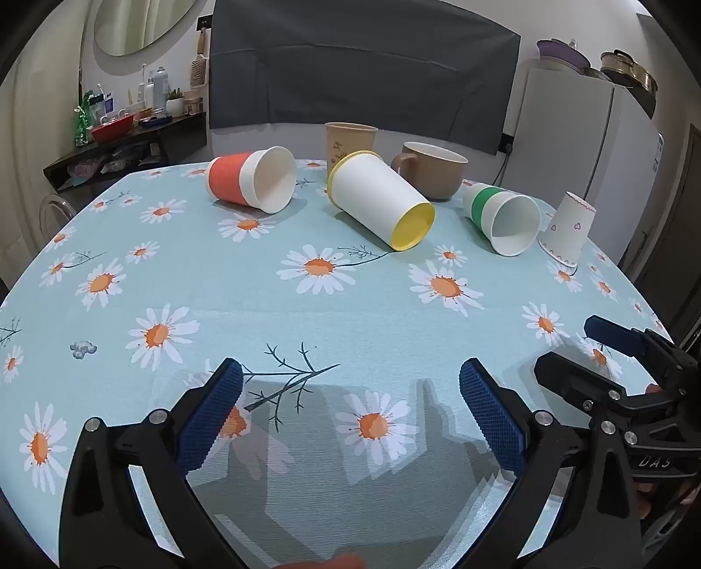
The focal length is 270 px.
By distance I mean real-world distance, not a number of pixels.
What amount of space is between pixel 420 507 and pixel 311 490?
0.050m

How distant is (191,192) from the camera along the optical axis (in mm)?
305

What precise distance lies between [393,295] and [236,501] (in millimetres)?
165

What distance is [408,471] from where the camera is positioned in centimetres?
10.3

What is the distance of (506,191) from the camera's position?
0.831 ft

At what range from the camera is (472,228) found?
30.9cm

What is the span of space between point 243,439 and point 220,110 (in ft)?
3.390

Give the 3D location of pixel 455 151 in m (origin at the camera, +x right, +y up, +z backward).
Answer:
(0.422, 0.535, -0.924)

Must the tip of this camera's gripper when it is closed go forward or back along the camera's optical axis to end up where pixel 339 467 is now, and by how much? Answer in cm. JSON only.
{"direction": "back", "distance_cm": 2.8}

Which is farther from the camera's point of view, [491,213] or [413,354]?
[491,213]

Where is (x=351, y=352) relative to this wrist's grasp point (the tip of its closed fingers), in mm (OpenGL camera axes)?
(1, -4, -24)

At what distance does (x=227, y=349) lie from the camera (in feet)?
0.468

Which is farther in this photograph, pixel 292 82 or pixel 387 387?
pixel 292 82

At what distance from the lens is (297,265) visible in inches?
8.26

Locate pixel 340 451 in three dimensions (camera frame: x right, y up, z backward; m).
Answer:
(-0.004, -0.077, -0.109)

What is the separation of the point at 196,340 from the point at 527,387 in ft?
0.703

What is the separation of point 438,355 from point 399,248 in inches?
4.48

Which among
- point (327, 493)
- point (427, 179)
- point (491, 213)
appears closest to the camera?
point (327, 493)

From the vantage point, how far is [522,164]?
86.1 centimetres

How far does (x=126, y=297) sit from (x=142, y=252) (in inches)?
2.49

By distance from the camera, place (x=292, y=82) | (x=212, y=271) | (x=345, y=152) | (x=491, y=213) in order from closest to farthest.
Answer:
(x=212, y=271), (x=491, y=213), (x=345, y=152), (x=292, y=82)

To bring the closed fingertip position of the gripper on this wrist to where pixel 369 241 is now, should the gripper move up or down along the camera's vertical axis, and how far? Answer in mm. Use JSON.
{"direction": "up", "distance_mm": 76}

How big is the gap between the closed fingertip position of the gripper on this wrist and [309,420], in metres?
0.039

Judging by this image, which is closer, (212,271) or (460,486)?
(460,486)

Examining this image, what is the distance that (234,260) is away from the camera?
0.205 m

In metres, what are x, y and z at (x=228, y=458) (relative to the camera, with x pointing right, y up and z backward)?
(-0.056, -0.080, -0.096)

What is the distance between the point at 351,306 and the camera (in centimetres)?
18.3
